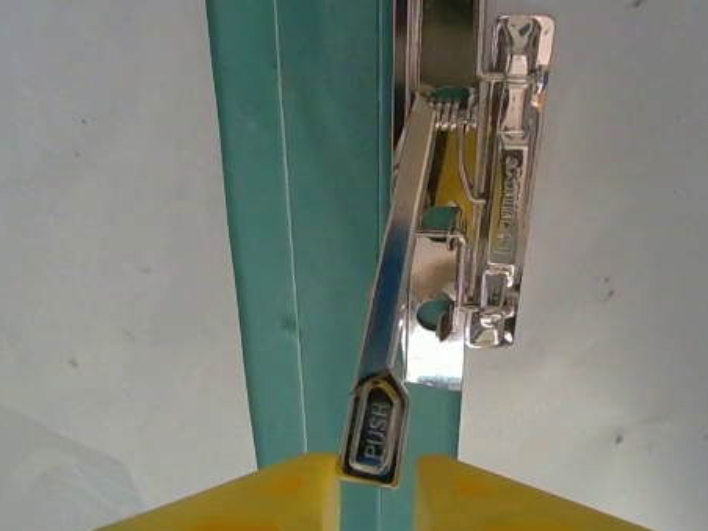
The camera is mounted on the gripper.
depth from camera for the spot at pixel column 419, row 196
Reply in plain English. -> Estimated at 10.4 centimeters.
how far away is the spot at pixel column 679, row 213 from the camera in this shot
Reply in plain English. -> 12.4 centimeters.
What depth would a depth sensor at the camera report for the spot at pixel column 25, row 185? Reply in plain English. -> The spot at pixel column 25, row 185 sits about 13.7 centimeters away.
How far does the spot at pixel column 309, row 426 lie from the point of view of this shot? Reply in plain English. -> Somewhere near 15.9 centimeters.
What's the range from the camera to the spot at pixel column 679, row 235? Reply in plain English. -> Looks like 12.6 centimeters.
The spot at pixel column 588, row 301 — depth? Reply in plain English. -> Estimated at 13.5 centimeters.
